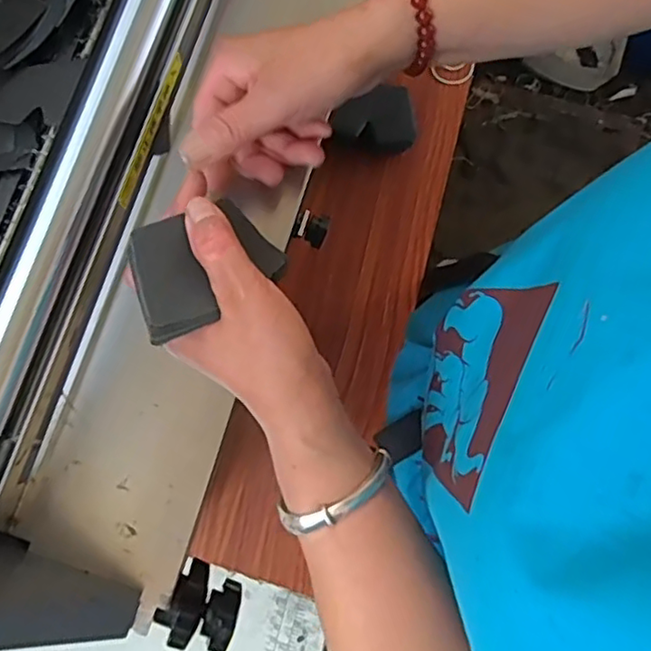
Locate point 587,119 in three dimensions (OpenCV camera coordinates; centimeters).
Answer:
(54.7, -44.3, 129.9)

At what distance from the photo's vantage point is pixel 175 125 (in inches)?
14.93

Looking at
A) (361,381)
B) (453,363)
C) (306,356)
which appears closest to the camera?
(306,356)

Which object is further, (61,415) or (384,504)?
(61,415)

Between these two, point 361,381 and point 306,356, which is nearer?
point 306,356

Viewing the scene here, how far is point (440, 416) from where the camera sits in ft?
1.175

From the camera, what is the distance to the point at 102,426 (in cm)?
37.1

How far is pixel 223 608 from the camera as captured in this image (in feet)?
1.315

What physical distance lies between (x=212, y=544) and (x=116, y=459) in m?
0.219

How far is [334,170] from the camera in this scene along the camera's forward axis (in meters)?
0.586

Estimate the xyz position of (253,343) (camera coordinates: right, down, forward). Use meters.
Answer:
(-0.034, 0.005, 0.293)

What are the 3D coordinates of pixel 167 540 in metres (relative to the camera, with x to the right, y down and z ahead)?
(-0.092, 0.117, 0.374)

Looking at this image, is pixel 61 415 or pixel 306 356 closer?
pixel 306 356

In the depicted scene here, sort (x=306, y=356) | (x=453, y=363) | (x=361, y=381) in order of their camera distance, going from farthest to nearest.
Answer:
(x=361, y=381) > (x=453, y=363) > (x=306, y=356)

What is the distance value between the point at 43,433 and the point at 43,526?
51 millimetres

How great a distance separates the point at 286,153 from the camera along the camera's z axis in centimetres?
35.2

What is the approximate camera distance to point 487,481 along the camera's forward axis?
0.828ft

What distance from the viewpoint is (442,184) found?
60.0cm

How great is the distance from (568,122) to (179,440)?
121.0 centimetres

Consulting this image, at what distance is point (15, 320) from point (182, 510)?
145 millimetres

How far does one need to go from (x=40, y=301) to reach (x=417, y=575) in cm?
24.5

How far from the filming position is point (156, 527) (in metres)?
0.374

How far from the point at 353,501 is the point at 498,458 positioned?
0.086 m
